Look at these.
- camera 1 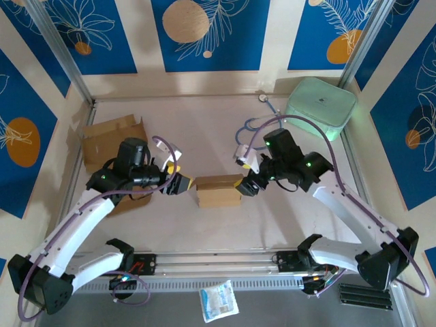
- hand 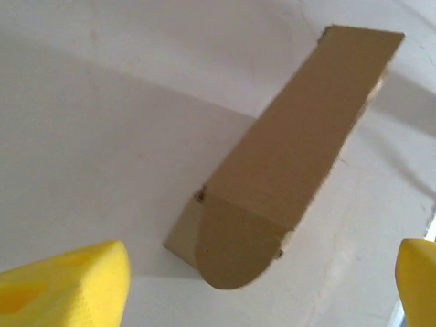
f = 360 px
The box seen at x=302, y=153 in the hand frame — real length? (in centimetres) 17.2
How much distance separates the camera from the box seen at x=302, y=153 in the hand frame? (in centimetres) 16.9
